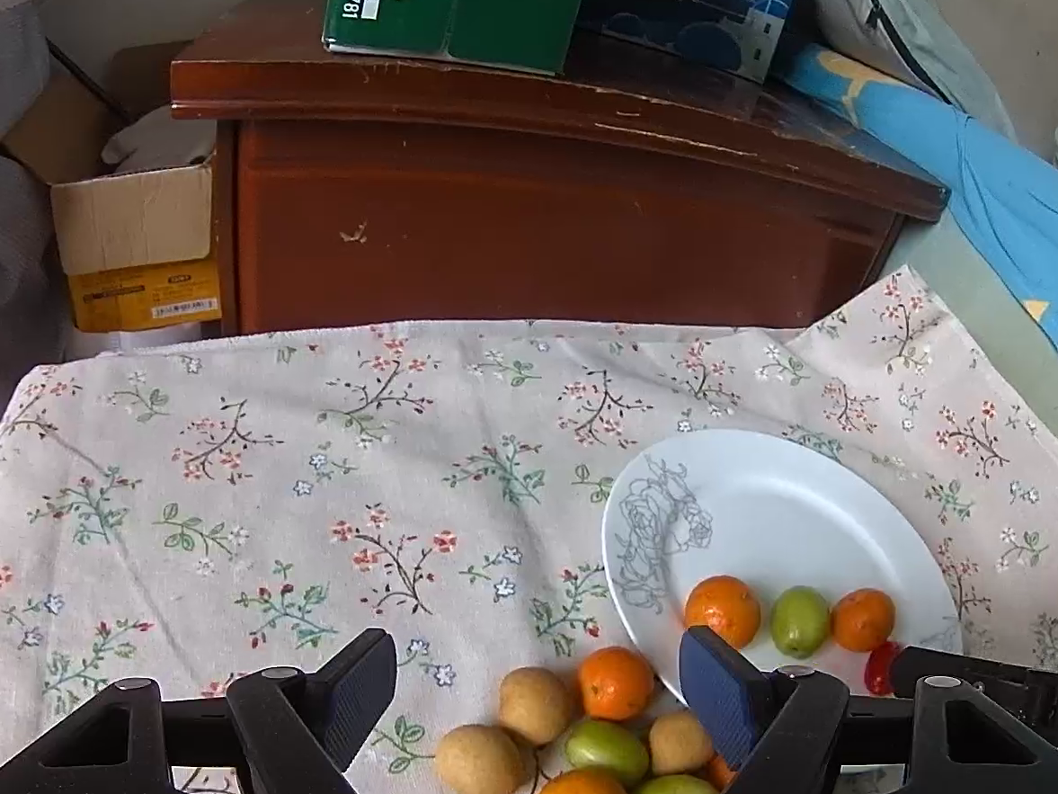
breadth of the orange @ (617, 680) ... 0.03 m
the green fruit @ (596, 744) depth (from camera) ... 0.23 m
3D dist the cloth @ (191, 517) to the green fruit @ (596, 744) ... 0.20 m
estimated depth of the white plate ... 0.35 m
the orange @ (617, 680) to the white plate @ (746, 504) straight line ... 0.15 m
